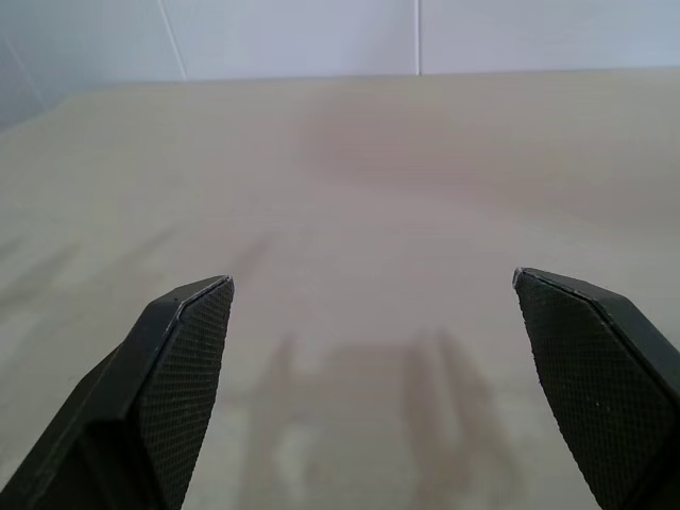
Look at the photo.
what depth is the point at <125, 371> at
Roughly 6.2 cm.
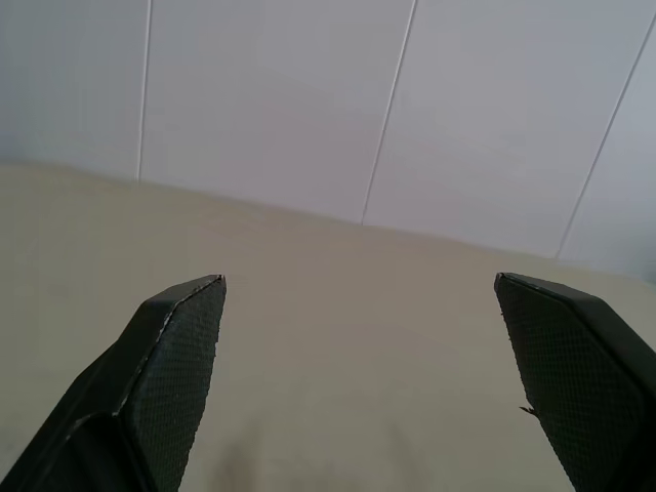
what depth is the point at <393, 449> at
Roughly 21.2 cm.
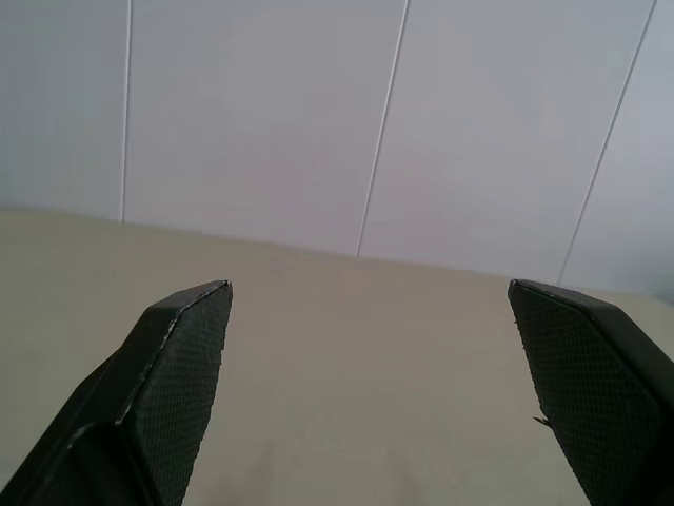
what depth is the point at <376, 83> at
Roughly 62.5 cm.
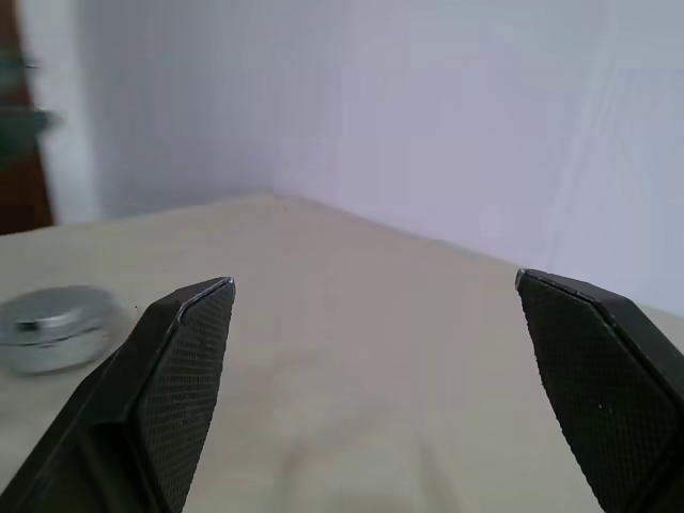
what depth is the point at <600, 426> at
Roughly 7.1 cm.
